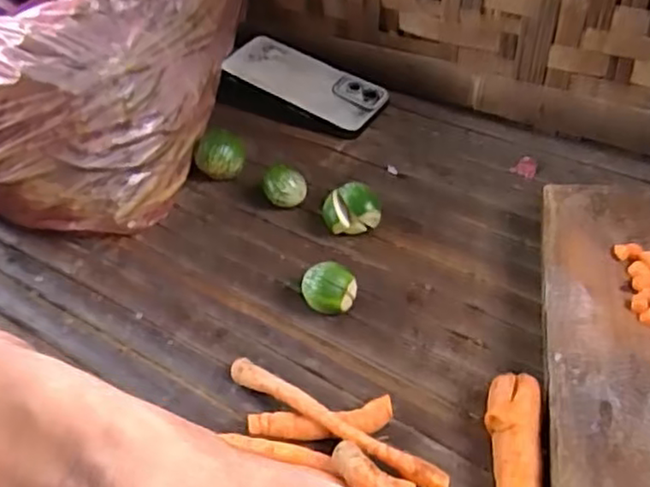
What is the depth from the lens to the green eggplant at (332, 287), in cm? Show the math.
Edges: (300, 287), (357, 287)
Real size across the line of sight: about 4.2 cm
Size in pixels = 357 - 300 = 57 px
Focal length: about 680 px
Distance from the camera = focal length * real size / size in pixels = 680 * 4.2 / 57 = 50.1 cm
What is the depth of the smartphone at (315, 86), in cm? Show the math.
Edges: (224, 60), (377, 115)
Real size across the line of sight: about 16.6 cm
Size in pixels = sqrt((377 - 224)^2 + (115 - 60)^2) = 163 px
Distance from the camera = focal length * real size / size in pixels = 680 * 16.6 / 163 = 69.3 cm
